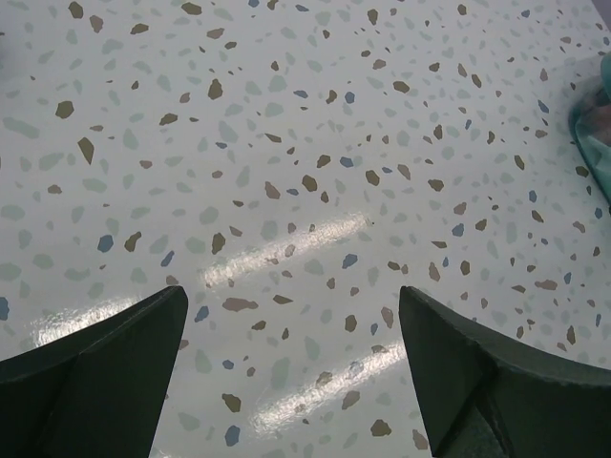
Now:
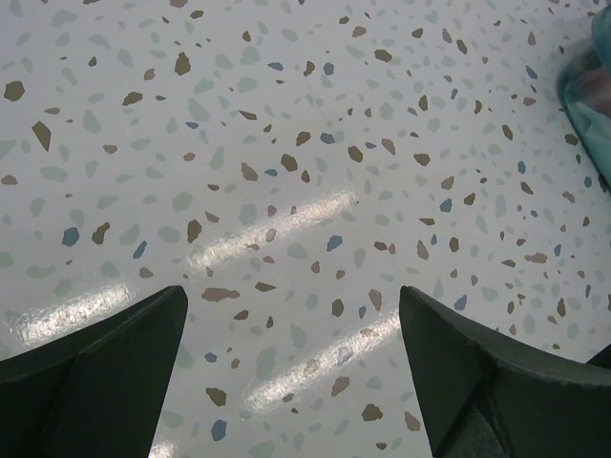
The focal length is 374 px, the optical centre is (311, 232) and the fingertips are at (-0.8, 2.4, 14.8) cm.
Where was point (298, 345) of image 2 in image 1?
[311, 357]
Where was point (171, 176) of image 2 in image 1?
[199, 192]
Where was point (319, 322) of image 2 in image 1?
[332, 337]
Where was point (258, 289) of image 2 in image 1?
[275, 301]
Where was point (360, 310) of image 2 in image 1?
[372, 327]
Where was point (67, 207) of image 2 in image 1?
[104, 216]
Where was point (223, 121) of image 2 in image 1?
[250, 143]
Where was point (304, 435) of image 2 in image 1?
[313, 446]
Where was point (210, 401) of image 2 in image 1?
[225, 406]
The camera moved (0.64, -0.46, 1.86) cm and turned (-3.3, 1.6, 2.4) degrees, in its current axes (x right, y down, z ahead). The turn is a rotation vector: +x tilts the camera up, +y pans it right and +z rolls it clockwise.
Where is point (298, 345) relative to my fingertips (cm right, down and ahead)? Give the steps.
Same point in image 1: (311, 357)
Lens distortion: small
Corrected for the turn = (311, 357) rotated by (3.3, -1.6, -2.4) degrees = (305, 334)
Parallax in y = 334 - 345 = -11 px
Pixels from centre = 334 - 232 = 102 px
Depth = (focal length * move down - pixels from centre * move ahead) / parallax = (374 * (-0.46) - 102 * 1.86) / (-11) = (-172.04 - 189.72) / (-11) = -361.76 / (-11) = 32.9 cm
Right of the camera = (x - centre x) * depth / focal length = (298 - 311) * 32.9 / 374 = -1.1 cm
Down from the camera = (y - centre y) * depth / focal length = (345 - 232) * 32.9 / 374 = 9.9 cm
Offset = (right, down, depth) - fingertips = (-1.1, 9.9, 32.9) - (-0.8, 2.4, 14.8) = (-0.3, 7.5, 18.1) cm
Between the fingers? no
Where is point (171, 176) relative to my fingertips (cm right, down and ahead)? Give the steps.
Same point in image 1: (199, 192)
Lens distortion: small
Corrected for the turn = (199, 192) rotated by (3.3, -1.6, -2.4) degrees = (185, 175)
Parallax in x = 185 - 171 = 14 px
Pixels from centre = 185 - 311 = -126 px
Depth = (focal length * move right - pixels from centre * move ahead) / parallax = (374 * 0.64 - (-126) * 1.86) / 14 = (239.36 - (-234.36)) / 14 = 473.72 / 14 = 33.8 cm
Right of the camera ~ -12.8 cm
Down from the camera ~ -5.0 cm
Offset = (right, down, depth) - fingertips = (-12.8, -5.0, 33.8) - (-0.8, 2.4, 14.8) = (-12.0, -7.4, 19.0) cm
Between the fingers? no
